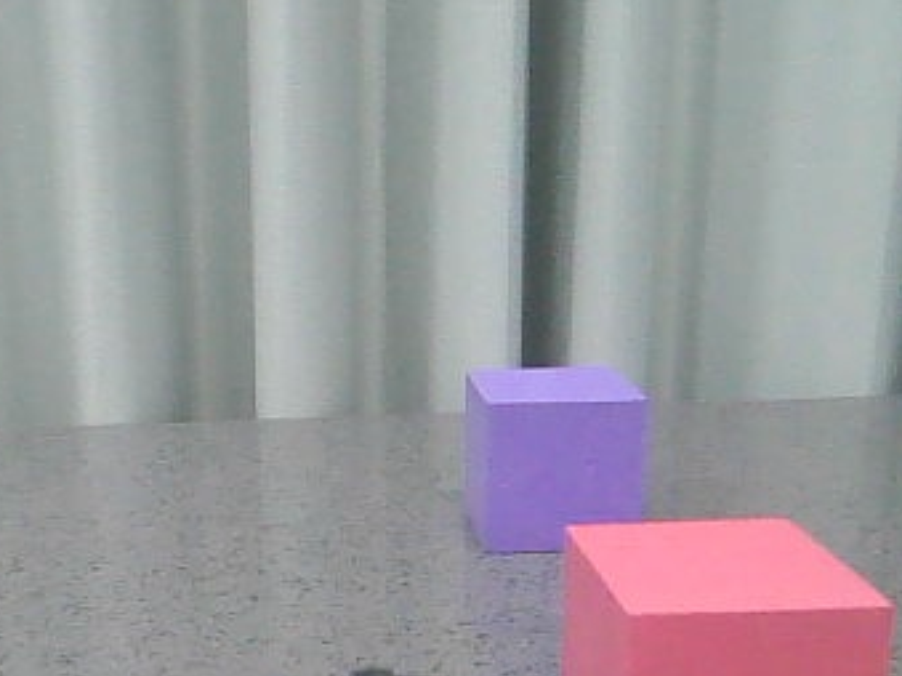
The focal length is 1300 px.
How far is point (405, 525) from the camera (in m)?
0.54
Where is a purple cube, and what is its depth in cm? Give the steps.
Location: (560, 437)
Edges: (557, 368), (557, 549)
Span in pixels = 549 - 368 = 181 px
True span: about 7.5 cm
Depth = focal length * true span / span in pixels = 1300 * 7.5 / 181 = 53.9 cm
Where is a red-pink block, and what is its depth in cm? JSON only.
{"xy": [725, 642], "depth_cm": 29.3}
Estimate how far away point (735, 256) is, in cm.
74.3
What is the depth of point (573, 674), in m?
0.35
